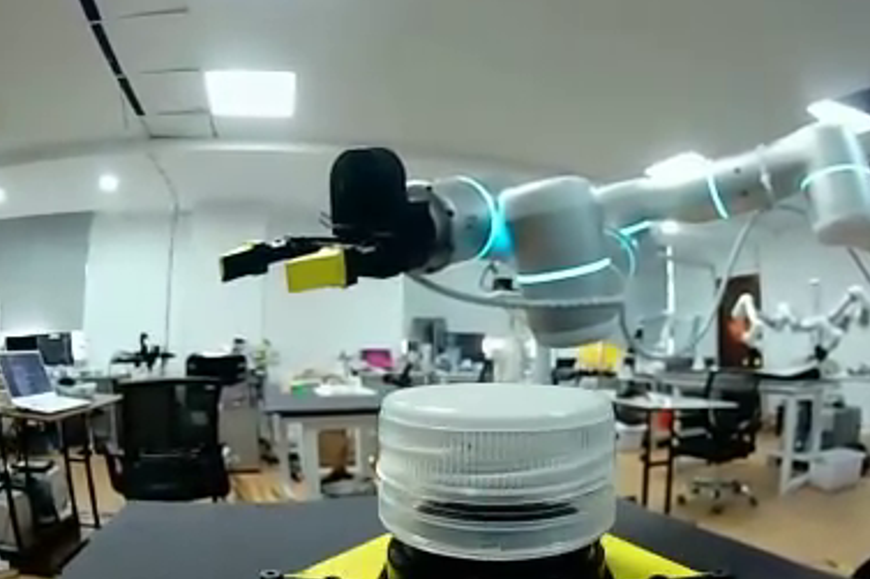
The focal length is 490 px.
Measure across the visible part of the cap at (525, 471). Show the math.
True size ≈ 4.3 cm
Opposite edges: (379, 471), (612, 471)
Size in the image = 612 - 379 = 233 px
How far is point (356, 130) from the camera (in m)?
3.168
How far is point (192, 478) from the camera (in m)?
1.818
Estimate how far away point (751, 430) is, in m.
3.279
